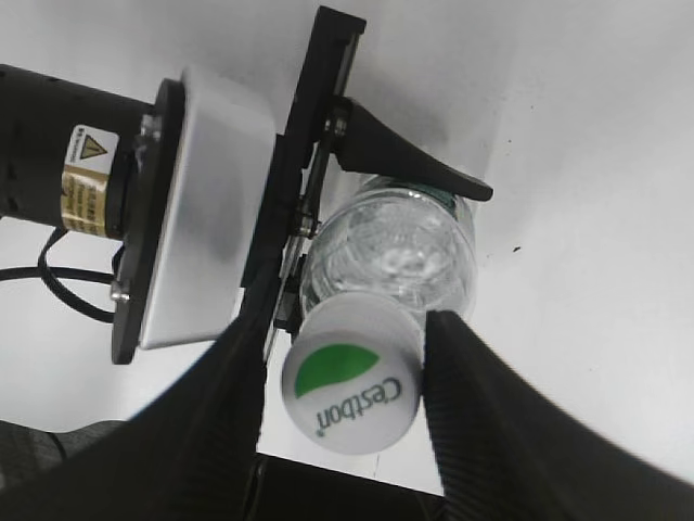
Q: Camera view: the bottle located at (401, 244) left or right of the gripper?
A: right
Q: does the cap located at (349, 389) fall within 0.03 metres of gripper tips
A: yes
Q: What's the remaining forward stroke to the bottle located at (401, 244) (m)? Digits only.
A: 0.053
